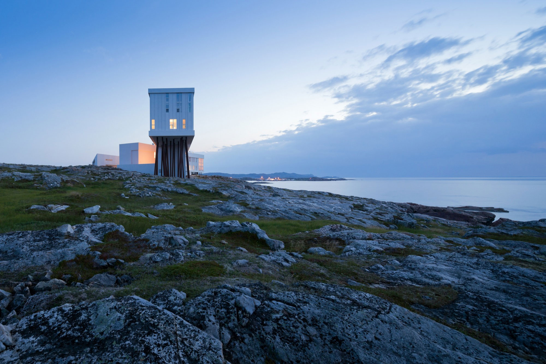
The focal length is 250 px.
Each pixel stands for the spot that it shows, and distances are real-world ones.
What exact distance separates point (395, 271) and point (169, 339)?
902 cm

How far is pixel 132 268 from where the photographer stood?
27.3 feet

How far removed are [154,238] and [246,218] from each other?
13.3m

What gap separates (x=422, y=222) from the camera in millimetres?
38000

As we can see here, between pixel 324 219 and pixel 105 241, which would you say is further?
pixel 324 219

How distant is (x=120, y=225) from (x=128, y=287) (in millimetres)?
7338

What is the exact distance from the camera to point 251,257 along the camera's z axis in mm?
10164

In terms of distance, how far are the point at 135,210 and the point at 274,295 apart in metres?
19.2

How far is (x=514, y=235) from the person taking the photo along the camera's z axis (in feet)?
76.6

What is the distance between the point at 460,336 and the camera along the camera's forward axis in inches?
213

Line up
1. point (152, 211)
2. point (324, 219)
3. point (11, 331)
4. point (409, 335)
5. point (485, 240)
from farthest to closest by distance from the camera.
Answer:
1. point (324, 219)
2. point (152, 211)
3. point (485, 240)
4. point (409, 335)
5. point (11, 331)

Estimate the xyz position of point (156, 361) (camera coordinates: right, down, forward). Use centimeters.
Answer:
(-181, 280, 384)

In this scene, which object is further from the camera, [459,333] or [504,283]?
[504,283]

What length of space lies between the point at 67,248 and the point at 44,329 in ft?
19.8

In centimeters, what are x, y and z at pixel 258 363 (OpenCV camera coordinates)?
(-26, 327, 443)

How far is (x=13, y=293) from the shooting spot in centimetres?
614

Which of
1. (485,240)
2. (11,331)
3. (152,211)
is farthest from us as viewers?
(152,211)

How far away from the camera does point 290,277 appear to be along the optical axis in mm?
8289

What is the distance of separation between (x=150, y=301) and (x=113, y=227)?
8052 mm

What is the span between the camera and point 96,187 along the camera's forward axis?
1356 inches

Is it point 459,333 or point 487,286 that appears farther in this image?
point 487,286

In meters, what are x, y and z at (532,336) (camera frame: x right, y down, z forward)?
(6.12, 3.64, 5.82)

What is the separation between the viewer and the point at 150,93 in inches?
2024
